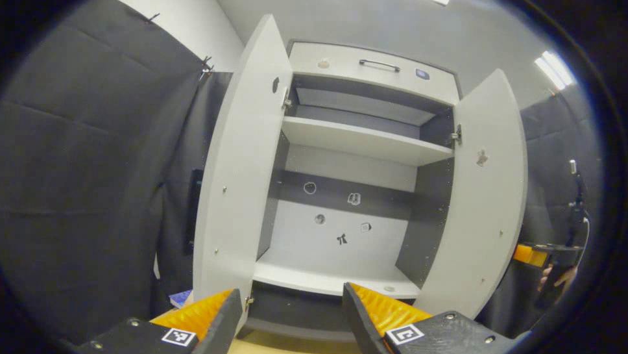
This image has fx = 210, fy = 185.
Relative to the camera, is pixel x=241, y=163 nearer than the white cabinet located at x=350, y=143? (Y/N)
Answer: Y.
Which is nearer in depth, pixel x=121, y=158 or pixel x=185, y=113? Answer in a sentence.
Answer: The nearer one is pixel x=121, y=158.
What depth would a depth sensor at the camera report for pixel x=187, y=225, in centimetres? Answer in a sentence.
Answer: It's roughly 93.6 cm from the lens.
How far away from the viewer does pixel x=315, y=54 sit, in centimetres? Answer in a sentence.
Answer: I'd say 50.7 cm.
